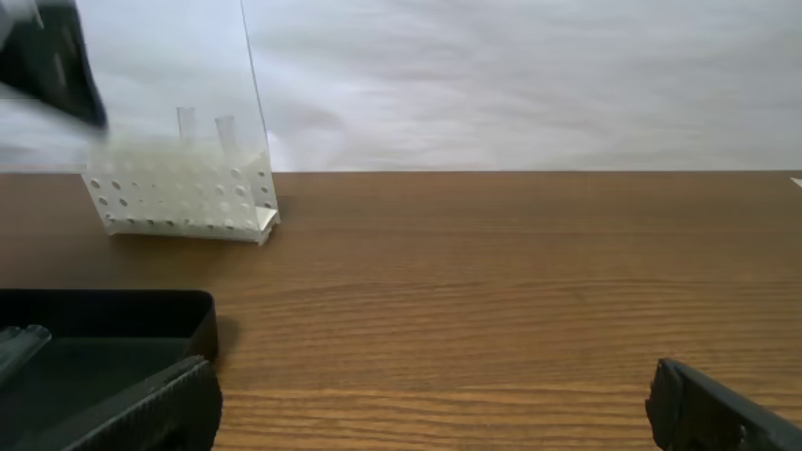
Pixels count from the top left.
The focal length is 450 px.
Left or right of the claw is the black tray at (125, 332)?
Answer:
Left
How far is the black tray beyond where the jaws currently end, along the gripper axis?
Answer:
Approx. 6.4 inches
